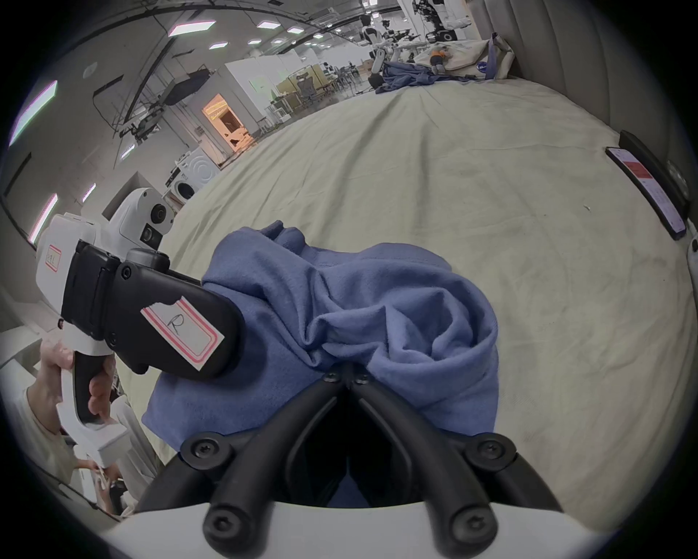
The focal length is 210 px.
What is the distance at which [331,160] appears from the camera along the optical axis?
27.2cm

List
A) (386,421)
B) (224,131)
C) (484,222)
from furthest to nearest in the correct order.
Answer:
(224,131) → (484,222) → (386,421)

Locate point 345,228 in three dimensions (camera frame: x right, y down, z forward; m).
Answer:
(-0.003, -0.044, 0.175)

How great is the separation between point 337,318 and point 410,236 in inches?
3.24

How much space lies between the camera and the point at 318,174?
0.262 meters

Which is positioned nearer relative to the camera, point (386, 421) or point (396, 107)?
point (386, 421)

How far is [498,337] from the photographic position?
0.085 metres

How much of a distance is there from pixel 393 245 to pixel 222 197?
1.795ft

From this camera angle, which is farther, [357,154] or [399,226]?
[357,154]

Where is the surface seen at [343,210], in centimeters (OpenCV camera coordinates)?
(-0.6, -6.7, 19.1)

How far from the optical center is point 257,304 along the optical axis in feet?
0.343

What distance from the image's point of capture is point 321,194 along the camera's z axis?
0.226 m

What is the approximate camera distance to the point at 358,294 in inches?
4.27

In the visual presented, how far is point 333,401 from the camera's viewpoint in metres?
0.073

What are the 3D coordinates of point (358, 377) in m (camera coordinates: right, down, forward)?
(0.004, 0.043, 0.085)

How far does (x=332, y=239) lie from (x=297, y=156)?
295 millimetres

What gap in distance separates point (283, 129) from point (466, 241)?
98.8 centimetres

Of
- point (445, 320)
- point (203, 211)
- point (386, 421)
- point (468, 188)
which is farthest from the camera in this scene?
point (203, 211)

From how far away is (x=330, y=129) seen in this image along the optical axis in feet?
1.293

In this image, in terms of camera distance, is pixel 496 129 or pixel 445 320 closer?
pixel 445 320

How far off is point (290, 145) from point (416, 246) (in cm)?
51.1

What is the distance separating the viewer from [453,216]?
0.443 feet

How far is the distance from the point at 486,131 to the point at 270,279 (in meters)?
0.286
